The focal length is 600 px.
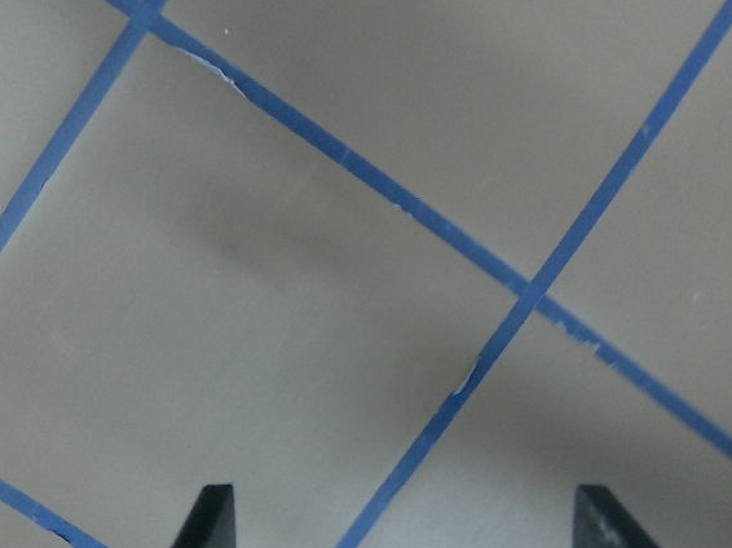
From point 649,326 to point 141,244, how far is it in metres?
0.289

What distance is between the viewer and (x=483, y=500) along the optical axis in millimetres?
346

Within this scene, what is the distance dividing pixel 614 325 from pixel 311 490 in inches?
7.79

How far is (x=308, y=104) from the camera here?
32.0cm

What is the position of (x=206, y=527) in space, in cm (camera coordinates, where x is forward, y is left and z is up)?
(12.4, 3.3, -5.3)

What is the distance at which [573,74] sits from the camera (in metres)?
0.332

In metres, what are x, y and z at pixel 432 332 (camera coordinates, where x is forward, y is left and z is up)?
(0.335, -0.037, -0.033)

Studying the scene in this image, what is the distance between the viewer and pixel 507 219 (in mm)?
334

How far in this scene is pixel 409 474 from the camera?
1.115ft

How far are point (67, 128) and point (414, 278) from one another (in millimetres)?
200

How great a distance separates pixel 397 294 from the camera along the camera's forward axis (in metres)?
0.332

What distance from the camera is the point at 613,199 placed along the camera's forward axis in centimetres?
33.8

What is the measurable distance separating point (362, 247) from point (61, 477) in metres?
0.210

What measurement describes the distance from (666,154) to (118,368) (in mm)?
326

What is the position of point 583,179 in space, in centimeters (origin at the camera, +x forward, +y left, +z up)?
(33.6, -12.1, 5.3)

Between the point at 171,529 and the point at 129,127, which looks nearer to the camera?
the point at 129,127

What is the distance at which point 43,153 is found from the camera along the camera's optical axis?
31.1 cm

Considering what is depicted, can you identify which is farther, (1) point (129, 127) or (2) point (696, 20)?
(2) point (696, 20)

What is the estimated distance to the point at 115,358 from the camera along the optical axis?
1.057 feet

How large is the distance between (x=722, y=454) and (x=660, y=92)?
8.50 inches

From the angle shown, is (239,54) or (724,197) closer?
(239,54)
